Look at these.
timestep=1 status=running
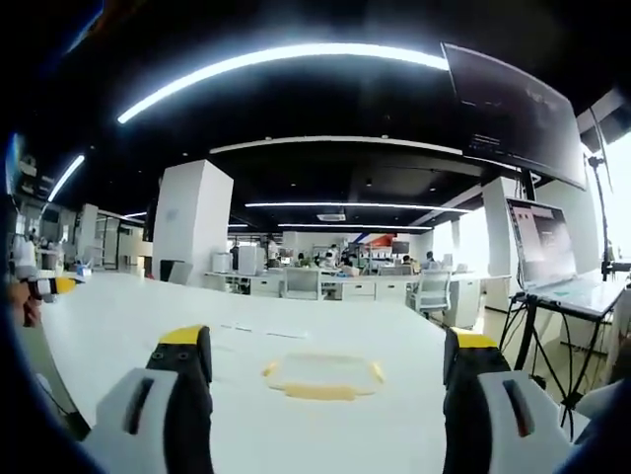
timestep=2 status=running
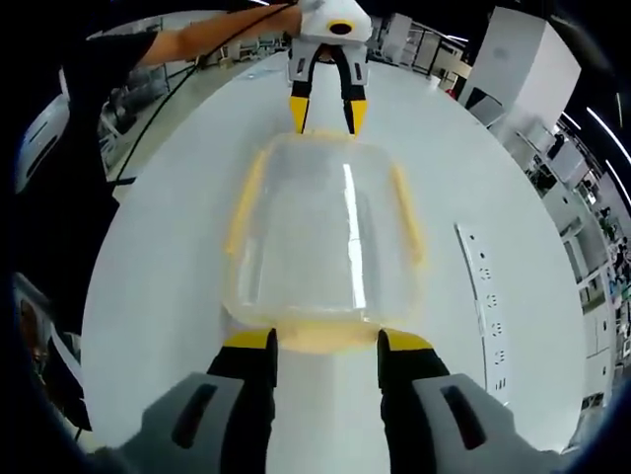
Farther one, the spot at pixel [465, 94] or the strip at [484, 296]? The more distant is the spot at pixel [465, 94].
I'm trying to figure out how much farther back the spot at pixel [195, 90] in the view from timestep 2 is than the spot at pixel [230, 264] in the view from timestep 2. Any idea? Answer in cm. By about 206 centimeters.
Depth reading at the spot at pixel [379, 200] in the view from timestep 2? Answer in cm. Approximately 28 centimeters.
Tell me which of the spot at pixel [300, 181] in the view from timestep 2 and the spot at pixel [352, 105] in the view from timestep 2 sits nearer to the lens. The spot at pixel [352, 105] in the view from timestep 2 is closer.
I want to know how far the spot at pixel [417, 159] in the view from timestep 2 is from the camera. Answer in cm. About 36 centimeters.
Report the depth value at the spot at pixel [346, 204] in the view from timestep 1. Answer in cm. That's 539 centimeters.
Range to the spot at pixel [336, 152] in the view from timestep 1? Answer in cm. It's about 320 centimeters away.
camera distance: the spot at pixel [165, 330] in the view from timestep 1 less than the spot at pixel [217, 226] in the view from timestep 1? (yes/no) Yes
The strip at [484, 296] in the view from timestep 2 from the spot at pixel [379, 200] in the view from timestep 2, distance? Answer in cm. About 21 centimeters.
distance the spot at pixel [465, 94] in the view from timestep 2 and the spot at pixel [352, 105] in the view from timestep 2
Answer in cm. Best guess: 333 centimeters.
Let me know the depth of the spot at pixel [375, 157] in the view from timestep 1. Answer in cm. Close to 327 centimeters.
